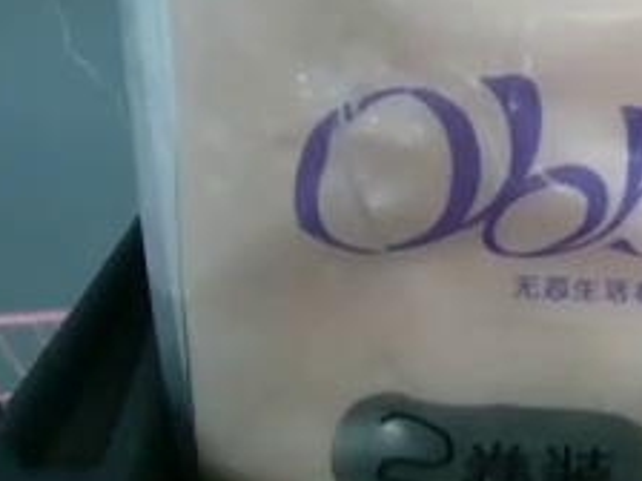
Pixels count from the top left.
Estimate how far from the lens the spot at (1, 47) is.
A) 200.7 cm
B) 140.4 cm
A)
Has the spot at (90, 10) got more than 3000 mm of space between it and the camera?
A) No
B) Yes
A)
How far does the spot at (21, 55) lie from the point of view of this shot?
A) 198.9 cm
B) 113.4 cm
A)
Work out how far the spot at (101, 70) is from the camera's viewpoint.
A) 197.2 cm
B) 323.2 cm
A)
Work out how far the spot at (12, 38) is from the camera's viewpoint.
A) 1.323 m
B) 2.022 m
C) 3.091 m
B)
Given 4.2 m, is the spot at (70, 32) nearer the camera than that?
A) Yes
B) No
A)
